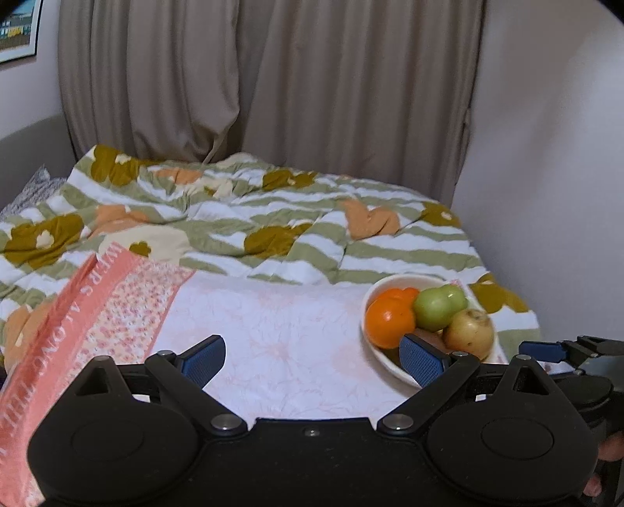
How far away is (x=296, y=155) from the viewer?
140.1 cm

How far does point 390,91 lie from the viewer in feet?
3.75

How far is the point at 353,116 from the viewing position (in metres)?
1.23

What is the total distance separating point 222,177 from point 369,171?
2.488ft

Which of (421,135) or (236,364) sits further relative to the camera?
(421,135)

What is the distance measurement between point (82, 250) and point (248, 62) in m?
1.04

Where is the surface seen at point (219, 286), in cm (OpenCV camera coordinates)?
(-13.9, 2.1, 42.1)

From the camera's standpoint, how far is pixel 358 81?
1112 millimetres

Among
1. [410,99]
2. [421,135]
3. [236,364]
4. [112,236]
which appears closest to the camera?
[236,364]

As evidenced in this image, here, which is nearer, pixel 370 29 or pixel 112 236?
pixel 112 236

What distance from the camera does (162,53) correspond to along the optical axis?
899mm

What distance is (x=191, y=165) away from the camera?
3.990ft

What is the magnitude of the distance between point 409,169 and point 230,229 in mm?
1058

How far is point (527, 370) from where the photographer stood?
0.257ft

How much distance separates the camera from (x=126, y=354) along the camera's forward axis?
29.6 centimetres

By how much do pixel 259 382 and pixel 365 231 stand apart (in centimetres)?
70.4

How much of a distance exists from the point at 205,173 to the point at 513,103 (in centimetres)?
128.5

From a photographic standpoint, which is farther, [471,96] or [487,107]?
[471,96]

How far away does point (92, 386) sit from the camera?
72 millimetres

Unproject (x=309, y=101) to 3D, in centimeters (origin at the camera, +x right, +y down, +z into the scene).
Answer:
(-1.6, -80.2, 120.4)

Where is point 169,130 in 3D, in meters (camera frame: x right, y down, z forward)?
(-0.678, -0.674, 1.148)

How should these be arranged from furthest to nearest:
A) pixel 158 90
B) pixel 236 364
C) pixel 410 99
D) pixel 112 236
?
1. pixel 410 99
2. pixel 158 90
3. pixel 112 236
4. pixel 236 364

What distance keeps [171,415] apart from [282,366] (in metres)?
0.27
